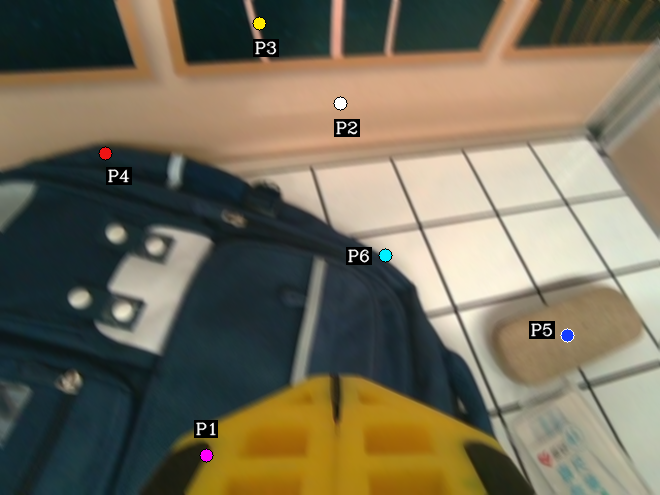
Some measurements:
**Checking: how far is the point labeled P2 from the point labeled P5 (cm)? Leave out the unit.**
32.1

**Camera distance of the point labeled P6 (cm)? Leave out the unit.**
42.7

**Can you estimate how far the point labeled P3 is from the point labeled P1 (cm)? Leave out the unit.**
37.4

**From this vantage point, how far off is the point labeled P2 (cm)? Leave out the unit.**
44.2

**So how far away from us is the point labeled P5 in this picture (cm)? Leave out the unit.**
36.6

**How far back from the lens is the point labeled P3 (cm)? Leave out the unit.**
35.3

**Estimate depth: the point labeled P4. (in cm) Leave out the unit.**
38.2

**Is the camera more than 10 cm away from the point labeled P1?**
no

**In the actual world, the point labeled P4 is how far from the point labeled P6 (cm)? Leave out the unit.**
29.0

